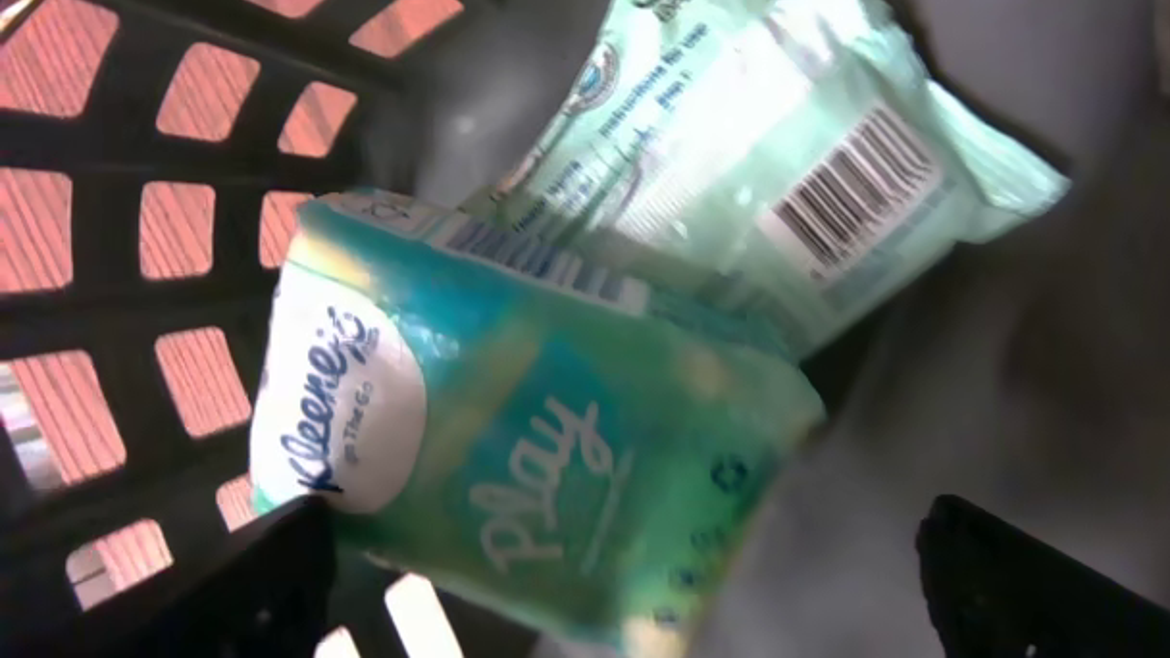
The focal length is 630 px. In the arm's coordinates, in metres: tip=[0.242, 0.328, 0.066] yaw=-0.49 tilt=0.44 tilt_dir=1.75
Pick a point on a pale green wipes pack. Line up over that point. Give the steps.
Pale green wipes pack: at (770, 120)
Where the gripper would land: (614, 533)
Error right in the picture ≈ 0.021 m
Error up in the picture ≈ 0.063 m
Picture right, in the arm's axes = (cos(yaw), sin(yaw)) = (cos(-0.49), sin(-0.49)) = (0.882, -0.471)
Picture up, in the arm's axes = (-sin(yaw), cos(yaw)) = (0.471, 0.882)
Move = error right * picture right + error up * picture up = 0.021 * (0.882, -0.471) + 0.063 * (0.471, 0.882) = (0.048, 0.046) m
Target = tip + move = (0.242, 0.328) + (0.048, 0.046) = (0.290, 0.374) m
Distance to move = sqrt(0.048^2 + 0.046^2) = 0.066 m
Already lined up (within 0.02 m)? 0.066 >= 0.02, so no
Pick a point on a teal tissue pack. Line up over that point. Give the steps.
Teal tissue pack: at (520, 447)
Where the gripper would land: (614, 533)
Error right in the picture ≈ -0.009 m
Error up in the picture ≈ 0.017 m
Picture right, in the arm's axes = (cos(yaw), sin(yaw)) = (cos(-0.49), sin(-0.49)) = (0.882, -0.471)
Picture up, in the arm's axes = (-sin(yaw), cos(yaw)) = (0.471, 0.882)
Move = error right * picture right + error up * picture up = -0.009 * (0.882, -0.471) + 0.017 * (0.471, 0.882) = (0.000, 0.019) m
Target = tip + move = (0.242, 0.328) + (0.000, 0.019) = (0.242, 0.347) m
Distance to move = sqrt(0.000^2 + 0.019^2) = 0.019 m
Already lined up (within 0.02 m)? 0.019 < 0.02, so yes
